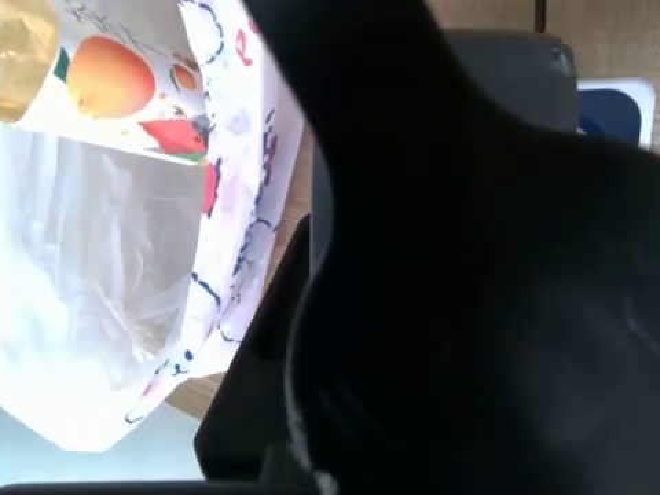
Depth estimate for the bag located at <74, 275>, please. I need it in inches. 11.7 inches
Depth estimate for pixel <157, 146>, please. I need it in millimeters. 266 millimeters
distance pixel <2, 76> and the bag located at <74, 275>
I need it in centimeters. 13.5 centimeters
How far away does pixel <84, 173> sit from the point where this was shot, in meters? 0.304 meters
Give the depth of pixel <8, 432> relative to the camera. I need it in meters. 1.726 meters
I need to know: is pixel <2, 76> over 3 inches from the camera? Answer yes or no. Yes
